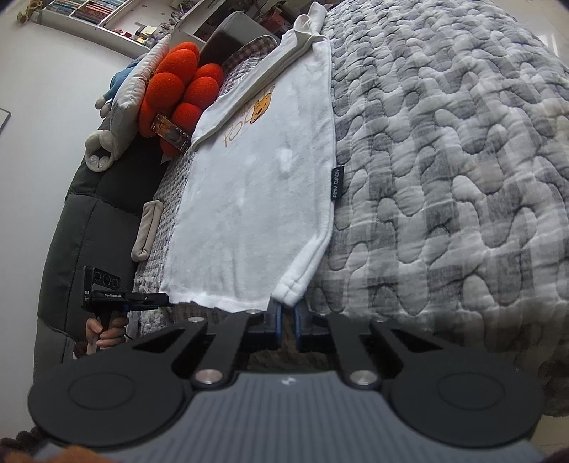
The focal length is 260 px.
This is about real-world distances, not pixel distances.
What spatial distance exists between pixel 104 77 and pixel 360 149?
1637 mm

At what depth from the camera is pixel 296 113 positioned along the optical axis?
0.246 m

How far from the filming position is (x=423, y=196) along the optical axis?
0.121 metres

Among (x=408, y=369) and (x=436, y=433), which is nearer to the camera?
(x=436, y=433)

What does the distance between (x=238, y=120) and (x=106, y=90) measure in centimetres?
129.5

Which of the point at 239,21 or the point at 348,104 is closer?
the point at 348,104

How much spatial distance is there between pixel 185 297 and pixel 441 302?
0.309 meters

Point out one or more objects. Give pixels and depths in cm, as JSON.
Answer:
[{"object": "small black label", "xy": [336, 183], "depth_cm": 17.0}, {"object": "grey quilted bed cover", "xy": [445, 178], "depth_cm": 11.3}]

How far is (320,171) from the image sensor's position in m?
0.187

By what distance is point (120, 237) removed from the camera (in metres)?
0.856

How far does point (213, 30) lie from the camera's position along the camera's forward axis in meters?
1.439

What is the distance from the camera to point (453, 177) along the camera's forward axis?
10.9 centimetres

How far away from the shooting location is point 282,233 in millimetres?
202

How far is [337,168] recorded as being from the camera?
0.175m

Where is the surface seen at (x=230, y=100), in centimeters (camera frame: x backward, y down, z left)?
(-45.2, -26.1, 10.5)

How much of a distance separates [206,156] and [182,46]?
1.865ft

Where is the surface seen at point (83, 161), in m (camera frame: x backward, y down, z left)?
(-0.902, -0.337, 0.918)

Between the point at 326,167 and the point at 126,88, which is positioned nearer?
the point at 326,167
